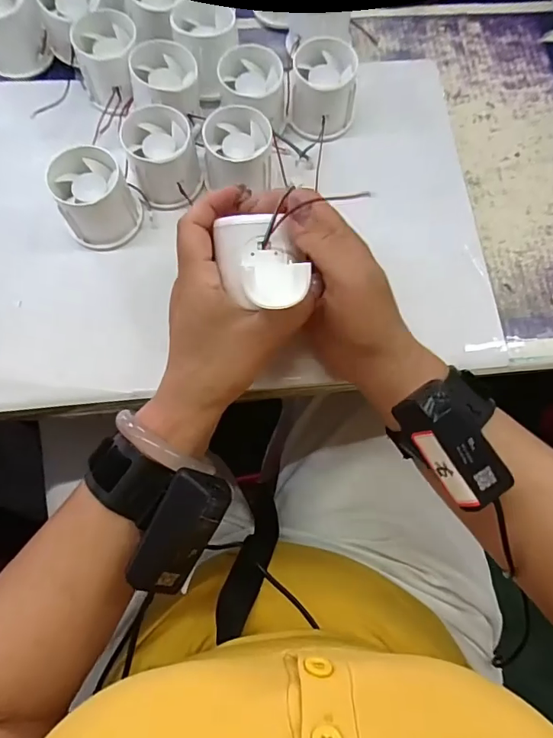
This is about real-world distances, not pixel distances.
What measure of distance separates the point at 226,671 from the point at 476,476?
159 millimetres

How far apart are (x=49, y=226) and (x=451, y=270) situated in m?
0.318

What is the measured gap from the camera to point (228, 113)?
0.345 m

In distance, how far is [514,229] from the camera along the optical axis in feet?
1.220

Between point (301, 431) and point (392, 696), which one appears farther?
point (301, 431)

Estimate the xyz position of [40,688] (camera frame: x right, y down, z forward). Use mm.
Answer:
(-127, 172, 251)

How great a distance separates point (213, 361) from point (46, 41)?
347 mm

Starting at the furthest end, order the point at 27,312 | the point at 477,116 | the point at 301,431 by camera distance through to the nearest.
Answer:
the point at 301,431 > the point at 477,116 > the point at 27,312

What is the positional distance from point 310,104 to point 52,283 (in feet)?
0.819

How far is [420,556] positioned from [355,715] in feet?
0.754

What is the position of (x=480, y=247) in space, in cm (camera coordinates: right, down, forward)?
(16.2, -9.7, 36.4)

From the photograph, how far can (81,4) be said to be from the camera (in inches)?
14.85

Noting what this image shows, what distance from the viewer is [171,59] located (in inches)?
14.17

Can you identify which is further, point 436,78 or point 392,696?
point 436,78

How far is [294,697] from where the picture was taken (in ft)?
0.643

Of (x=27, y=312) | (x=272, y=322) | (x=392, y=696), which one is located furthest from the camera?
(x=27, y=312)

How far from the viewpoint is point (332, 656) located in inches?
8.56

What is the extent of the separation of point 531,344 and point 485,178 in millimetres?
149

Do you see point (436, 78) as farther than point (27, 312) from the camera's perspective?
Yes

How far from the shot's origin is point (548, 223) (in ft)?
1.231

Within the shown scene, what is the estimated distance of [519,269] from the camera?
14.31 inches

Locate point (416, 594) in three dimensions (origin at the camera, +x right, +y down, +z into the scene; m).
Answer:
(0.118, 0.189, 0.390)

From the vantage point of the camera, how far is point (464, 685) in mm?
206
